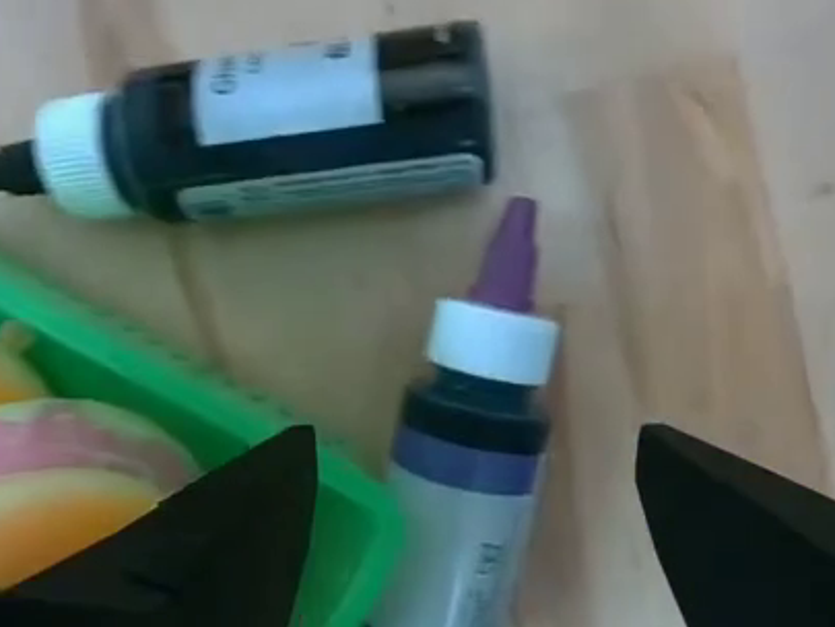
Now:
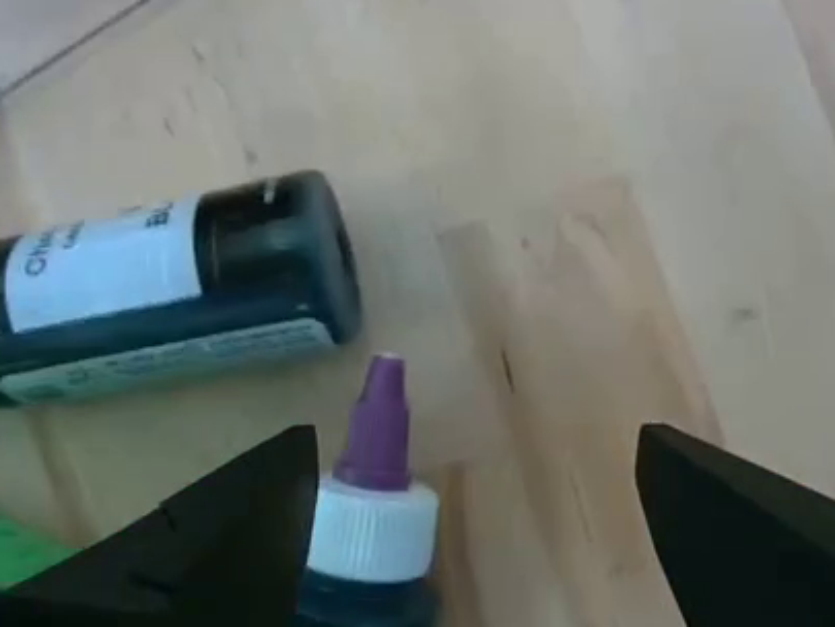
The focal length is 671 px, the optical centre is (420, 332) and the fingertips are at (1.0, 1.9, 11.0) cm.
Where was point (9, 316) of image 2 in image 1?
[197, 132]
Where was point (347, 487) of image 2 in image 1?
[485, 305]
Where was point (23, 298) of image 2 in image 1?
[213, 115]
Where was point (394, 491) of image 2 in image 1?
[521, 313]
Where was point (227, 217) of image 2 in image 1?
[403, 55]
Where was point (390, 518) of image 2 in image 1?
[516, 334]
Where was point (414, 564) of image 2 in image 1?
[535, 374]
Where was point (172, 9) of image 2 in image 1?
out of view
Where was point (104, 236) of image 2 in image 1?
[288, 64]
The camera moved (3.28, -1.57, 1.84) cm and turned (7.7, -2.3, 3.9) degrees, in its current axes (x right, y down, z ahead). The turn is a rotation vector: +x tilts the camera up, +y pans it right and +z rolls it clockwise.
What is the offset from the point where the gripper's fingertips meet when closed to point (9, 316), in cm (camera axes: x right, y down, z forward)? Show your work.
Same point in image 1: (197, 132)
Lens distortion: small
Without the rotation = (197, 132) rotated by (-7.7, 2.3, -3.9) degrees = (223, 243)
Shift in x = 223 - 9 = 214 px
Pixels from centre = 223 - 420 = -197 px
Depth = (focal length · move right - pixels from centre · move ahead) / shift = (671 · 3.28 - (-197) · 1.84) / 214 = (2200.88 - (-362.48)) / 214 = 2563.36 / 214 = 12.0 cm
Right of the camera = (x - centre x) · depth / focal length = (9 - 420) · 12.0 / 671 = -7.4 cm
Down from the camera = (y - centre y) · depth / focal length = (316 - 332) · 12.0 / 671 = -0.3 cm
From the fingertips = (right, down, depth) - fingertips = (-7.4, -0.3, 12.0) - (1.0, 1.9, 11.0) = (-8.4, -2.2, 1.0) cm
Is that point where the fingertips would close? no
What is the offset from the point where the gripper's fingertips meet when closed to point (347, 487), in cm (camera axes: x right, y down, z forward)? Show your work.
Same point in image 1: (485, 305)
Lens distortion: small
Without the rotation = (485, 305) rotated by (-7.7, 2.3, -3.9) degrees = (514, 390)
Shift in x = 514 - 347 = 167 px
Pixels from centre = 514 - 420 = 94 px
Depth = (focal length · move right - pixels from centre · move ahead) / shift = (671 · 3.28 - 94 · 1.84) / 167 = (2200.88 - 172.96) / 167 = 2027.92 / 167 = 12.1 cm
Right of the camera = (x - centre x) · depth / focal length = (347 - 420) · 12.1 / 671 = -1.3 cm
Down from the camera = (y - centre y) · depth / focal length = (487 - 332) · 12.1 / 671 = 2.8 cm
From the fingertips = (right, down, depth) - fingertips = (-1.3, 2.8, 12.1) - (1.0, 1.9, 11.0) = (-2.3, 0.9, 1.1) cm
Is that point where the fingertips would close? maybe
